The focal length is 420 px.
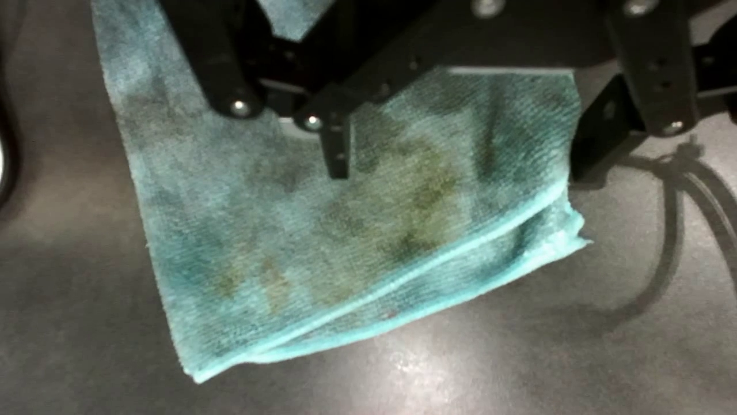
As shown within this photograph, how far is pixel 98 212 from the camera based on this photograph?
0.633ft

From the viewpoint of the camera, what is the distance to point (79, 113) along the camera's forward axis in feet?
0.62

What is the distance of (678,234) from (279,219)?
0.489 ft

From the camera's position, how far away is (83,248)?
19.6 centimetres

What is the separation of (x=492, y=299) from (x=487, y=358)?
0.97 inches

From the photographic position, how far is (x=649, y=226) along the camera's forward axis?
0.16 metres

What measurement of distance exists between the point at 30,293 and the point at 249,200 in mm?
127

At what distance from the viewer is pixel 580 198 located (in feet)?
0.52

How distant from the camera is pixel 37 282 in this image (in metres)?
0.20

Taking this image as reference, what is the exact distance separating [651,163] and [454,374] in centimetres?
11.1

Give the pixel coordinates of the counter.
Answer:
(86, 322)

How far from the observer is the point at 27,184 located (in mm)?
197

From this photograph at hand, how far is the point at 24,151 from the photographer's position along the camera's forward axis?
0.20 m

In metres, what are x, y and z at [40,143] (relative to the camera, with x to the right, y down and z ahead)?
(-0.152, -0.030, 0.194)

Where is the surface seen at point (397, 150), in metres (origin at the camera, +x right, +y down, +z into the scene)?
(0.010, -0.022, 0.158)
